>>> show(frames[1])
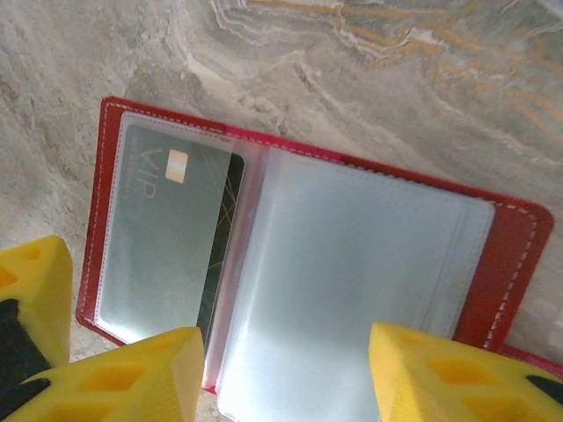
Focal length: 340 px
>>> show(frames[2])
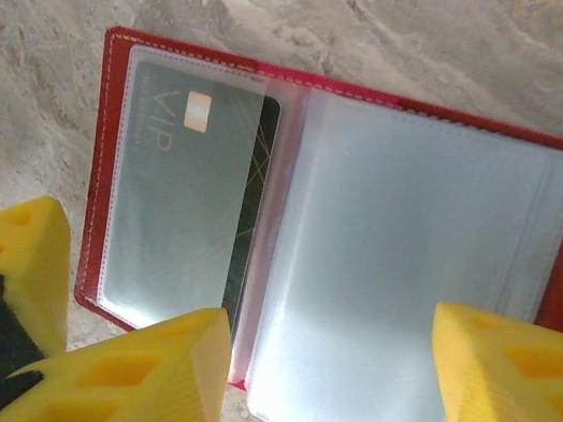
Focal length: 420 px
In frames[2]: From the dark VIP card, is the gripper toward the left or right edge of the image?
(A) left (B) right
(B)

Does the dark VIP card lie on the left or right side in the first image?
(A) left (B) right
(A)

